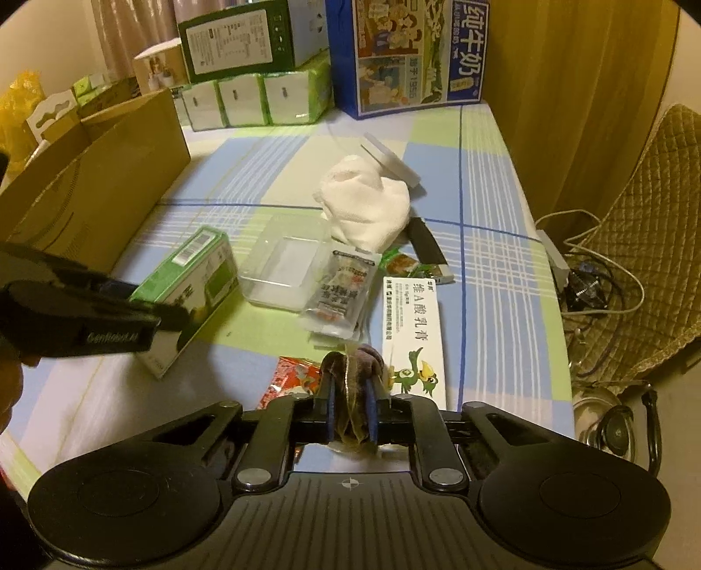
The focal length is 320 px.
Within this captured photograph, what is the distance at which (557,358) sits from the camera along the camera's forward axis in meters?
0.222

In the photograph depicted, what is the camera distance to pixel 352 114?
47.8cm

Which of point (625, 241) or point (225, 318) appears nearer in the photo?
point (225, 318)

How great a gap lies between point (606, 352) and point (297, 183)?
27.93 inches

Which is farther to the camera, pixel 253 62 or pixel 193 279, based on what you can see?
pixel 253 62

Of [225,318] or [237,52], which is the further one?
[237,52]

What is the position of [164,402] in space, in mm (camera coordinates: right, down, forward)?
(-142, 76, 213)

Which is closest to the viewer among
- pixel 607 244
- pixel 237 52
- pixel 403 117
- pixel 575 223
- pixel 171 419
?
pixel 171 419

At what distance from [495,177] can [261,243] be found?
0.980 ft

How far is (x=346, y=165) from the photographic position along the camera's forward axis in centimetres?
29.5

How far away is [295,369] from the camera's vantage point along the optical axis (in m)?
0.212

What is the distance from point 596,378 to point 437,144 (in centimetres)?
56.4

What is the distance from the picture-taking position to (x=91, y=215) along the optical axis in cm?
25.6

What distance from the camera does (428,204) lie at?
13.24 inches

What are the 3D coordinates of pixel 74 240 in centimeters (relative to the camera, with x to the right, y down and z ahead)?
(-27.5, -6.2, 23.7)

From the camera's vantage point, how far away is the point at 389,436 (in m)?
0.087

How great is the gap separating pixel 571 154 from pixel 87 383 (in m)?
0.973

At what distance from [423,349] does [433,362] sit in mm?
12

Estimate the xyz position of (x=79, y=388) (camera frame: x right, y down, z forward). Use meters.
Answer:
(-0.247, 0.078, 0.216)

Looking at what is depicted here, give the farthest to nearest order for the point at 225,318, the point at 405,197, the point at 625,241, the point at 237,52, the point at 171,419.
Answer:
1. the point at 625,241
2. the point at 237,52
3. the point at 405,197
4. the point at 225,318
5. the point at 171,419

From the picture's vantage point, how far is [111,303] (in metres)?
0.133

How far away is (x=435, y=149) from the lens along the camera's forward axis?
411mm

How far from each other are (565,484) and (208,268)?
0.813 ft
